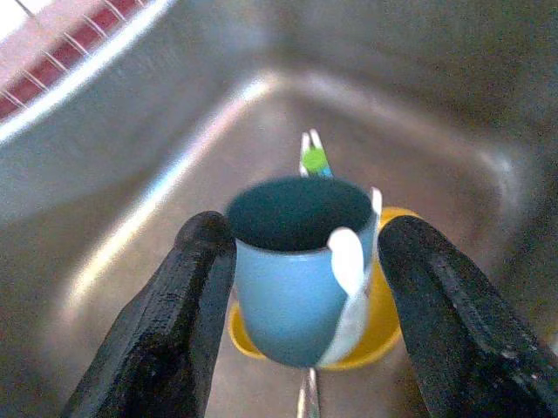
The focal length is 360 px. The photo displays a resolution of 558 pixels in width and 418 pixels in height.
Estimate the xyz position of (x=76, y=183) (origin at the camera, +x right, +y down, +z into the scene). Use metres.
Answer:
(-0.165, -0.019, 0.280)

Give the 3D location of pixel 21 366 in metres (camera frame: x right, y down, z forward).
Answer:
(-0.197, 0.121, 0.265)

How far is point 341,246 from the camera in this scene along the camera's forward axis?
15.3 cm

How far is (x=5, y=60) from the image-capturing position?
260 mm

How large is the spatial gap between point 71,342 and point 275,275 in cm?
24.2

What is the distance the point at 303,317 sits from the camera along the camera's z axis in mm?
168

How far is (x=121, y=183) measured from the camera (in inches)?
12.41

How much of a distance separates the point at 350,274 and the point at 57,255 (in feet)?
0.850

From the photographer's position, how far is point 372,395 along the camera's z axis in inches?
9.72

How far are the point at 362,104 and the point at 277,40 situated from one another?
0.329 feet

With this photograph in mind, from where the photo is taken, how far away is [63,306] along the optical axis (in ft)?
0.997

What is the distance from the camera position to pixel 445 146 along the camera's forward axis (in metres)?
0.297

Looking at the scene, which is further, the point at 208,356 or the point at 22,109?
the point at 22,109

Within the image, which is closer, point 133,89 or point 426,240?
point 426,240

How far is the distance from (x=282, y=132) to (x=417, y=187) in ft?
0.462

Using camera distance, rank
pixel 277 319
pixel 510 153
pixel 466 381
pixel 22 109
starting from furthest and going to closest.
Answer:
pixel 510 153 → pixel 22 109 → pixel 277 319 → pixel 466 381

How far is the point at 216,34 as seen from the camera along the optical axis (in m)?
0.308

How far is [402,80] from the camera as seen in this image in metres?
0.297

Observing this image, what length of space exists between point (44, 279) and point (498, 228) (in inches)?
14.55

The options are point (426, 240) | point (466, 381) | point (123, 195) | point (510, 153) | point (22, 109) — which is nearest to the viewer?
point (466, 381)

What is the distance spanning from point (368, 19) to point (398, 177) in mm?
131

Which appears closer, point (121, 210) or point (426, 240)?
point (426, 240)

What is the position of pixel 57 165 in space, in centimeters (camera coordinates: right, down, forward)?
(-16.8, -3.1, 26.1)
